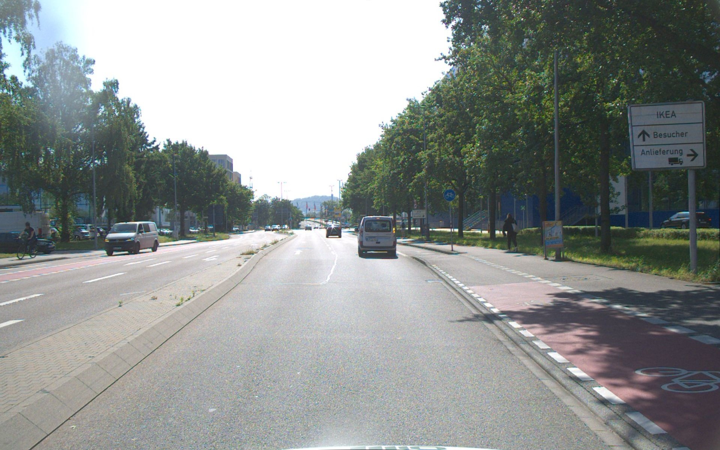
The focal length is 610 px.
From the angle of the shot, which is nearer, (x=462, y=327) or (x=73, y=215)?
(x=462, y=327)

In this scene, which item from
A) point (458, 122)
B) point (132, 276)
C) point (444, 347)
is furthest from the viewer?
point (458, 122)

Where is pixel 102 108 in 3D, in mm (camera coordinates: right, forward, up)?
(-21355, 49150, 8726)

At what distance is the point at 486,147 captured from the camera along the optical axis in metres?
34.8

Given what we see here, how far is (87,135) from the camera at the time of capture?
47.2 metres

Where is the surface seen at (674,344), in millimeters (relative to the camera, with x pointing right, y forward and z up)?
(3595, 7044, -1370)

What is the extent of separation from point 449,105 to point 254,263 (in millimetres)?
29226

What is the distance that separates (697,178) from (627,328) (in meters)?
18.5

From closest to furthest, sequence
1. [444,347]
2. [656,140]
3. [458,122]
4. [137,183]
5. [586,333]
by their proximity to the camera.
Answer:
[444,347], [586,333], [656,140], [458,122], [137,183]

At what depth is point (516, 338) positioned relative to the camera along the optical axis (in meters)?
8.14

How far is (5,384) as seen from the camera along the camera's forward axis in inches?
198

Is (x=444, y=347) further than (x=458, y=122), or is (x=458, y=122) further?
(x=458, y=122)

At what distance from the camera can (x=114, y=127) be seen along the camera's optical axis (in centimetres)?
4867

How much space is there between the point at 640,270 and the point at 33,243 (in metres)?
30.7

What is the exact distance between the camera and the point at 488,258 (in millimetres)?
22220

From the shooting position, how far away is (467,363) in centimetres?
665

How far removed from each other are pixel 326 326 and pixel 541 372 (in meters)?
3.58

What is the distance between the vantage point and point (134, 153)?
57.9 meters

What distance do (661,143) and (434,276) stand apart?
7.01 m

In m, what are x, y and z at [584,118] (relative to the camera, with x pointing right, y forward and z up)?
(10.87, 30.05, 4.88)

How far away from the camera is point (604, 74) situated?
48.7 ft

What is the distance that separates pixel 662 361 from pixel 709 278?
23.9 ft

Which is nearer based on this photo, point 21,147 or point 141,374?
point 141,374
